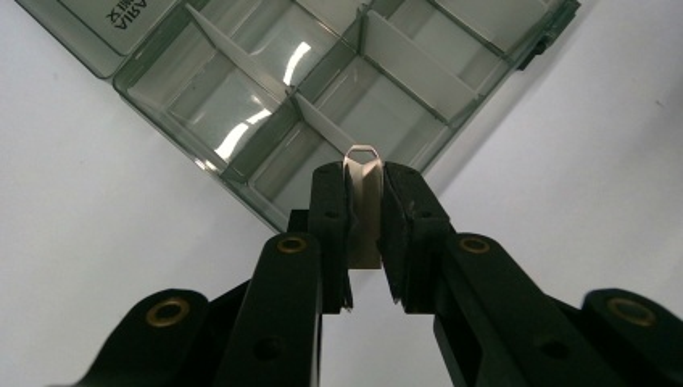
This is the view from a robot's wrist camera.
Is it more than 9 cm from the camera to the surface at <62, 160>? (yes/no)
Yes.
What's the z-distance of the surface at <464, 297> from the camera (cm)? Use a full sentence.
The distance between the lens and the surface at <464, 297> is 6.4 cm.
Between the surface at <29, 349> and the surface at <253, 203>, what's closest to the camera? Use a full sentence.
Measured from the camera, the closer of the surface at <29, 349> and the surface at <253, 203> is the surface at <253, 203>.
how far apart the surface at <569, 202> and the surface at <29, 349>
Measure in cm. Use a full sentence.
In the real scene, the surface at <569, 202> and the surface at <29, 349> are separated by 29.6 cm, point to point.
